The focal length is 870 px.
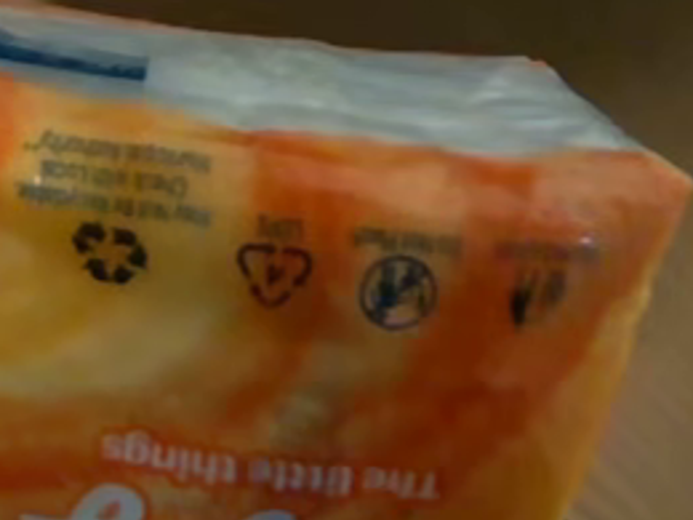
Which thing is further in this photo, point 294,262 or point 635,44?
point 635,44

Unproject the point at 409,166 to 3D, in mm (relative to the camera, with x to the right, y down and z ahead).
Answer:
(4, -6, 57)

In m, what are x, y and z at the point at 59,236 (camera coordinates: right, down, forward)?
(-0.018, -0.001, 0.054)

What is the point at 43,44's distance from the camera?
62mm

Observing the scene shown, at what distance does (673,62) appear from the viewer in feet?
0.51

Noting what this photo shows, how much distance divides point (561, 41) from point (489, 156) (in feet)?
0.30

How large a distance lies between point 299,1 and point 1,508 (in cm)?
8.5

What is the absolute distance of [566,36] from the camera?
14.4 centimetres

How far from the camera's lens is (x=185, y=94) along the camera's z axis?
0.192 ft

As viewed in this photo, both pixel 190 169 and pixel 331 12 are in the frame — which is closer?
pixel 190 169

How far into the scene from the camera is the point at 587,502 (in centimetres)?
20.0

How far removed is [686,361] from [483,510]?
13.8 centimetres

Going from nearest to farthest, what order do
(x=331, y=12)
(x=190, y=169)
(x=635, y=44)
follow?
(x=190, y=169), (x=331, y=12), (x=635, y=44)

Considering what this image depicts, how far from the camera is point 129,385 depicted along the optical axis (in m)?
0.06

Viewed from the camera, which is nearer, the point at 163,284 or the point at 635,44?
the point at 163,284

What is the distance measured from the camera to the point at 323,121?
5.9 cm

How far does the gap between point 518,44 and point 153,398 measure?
102mm

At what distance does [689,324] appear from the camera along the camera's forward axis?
0.613ft

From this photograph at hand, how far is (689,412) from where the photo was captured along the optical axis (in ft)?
0.65

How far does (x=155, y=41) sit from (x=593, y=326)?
0.130ft

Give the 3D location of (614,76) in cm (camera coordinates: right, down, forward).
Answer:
(4.4, -3.1, 15.2)

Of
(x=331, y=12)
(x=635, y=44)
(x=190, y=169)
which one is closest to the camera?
(x=190, y=169)
